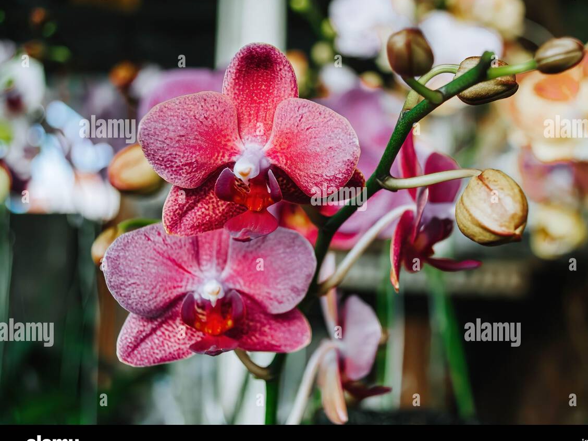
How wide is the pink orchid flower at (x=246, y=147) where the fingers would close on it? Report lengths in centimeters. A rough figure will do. about 6 centimetres
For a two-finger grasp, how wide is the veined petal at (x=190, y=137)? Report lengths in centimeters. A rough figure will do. about 3 centimetres
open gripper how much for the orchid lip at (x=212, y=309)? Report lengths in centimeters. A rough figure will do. about 2 centimetres
